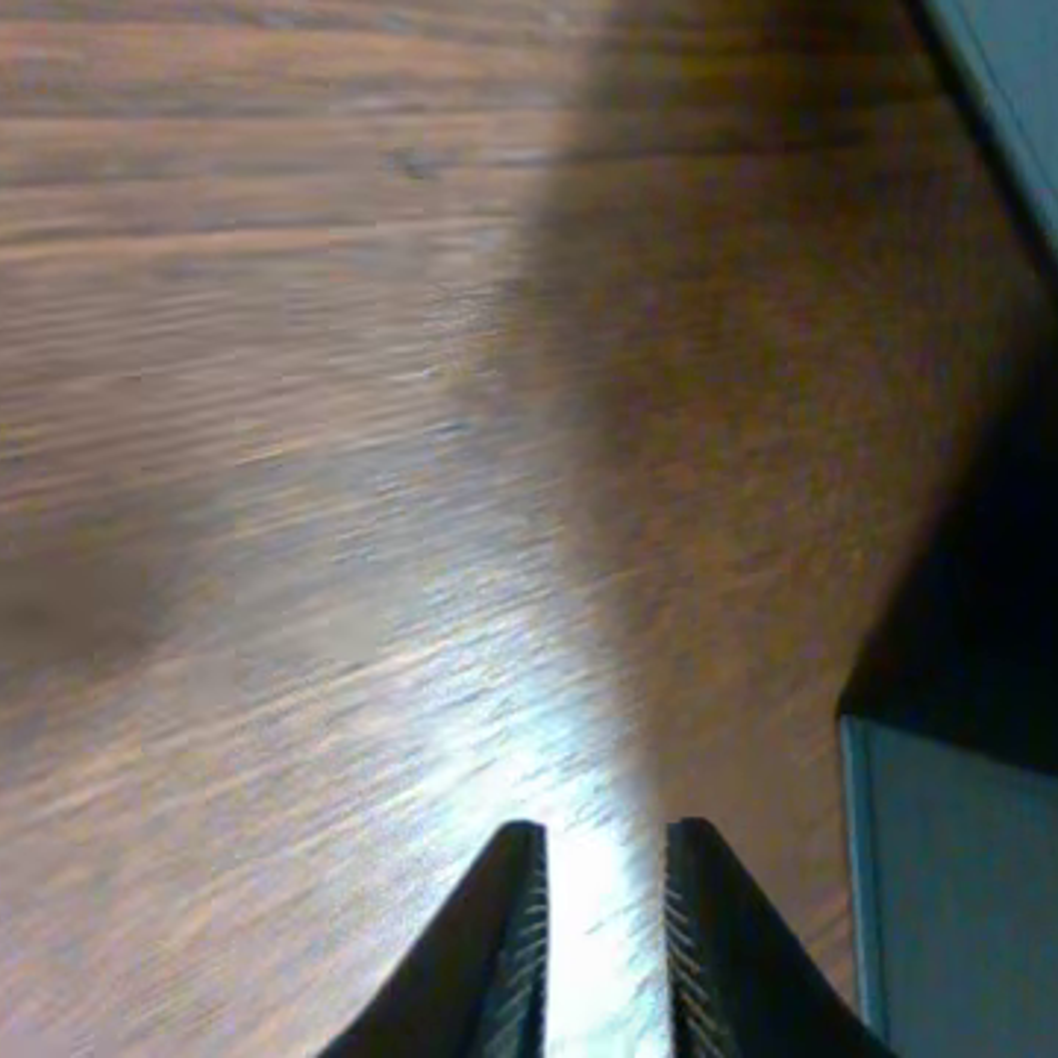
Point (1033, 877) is 0.041 m above the tabletop.
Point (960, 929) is 0.027 m above the tabletop.
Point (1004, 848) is 0.036 m above the tabletop.
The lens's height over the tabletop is 0.116 m.
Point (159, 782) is 0.000 m above the tabletop.
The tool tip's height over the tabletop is 0.042 m.
